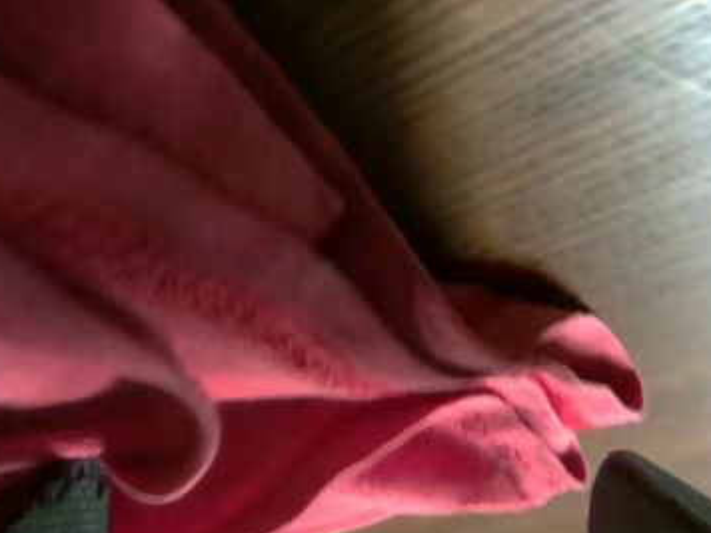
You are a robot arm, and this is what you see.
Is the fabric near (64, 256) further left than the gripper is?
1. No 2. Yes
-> 2.
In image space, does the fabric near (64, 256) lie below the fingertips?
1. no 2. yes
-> 1.
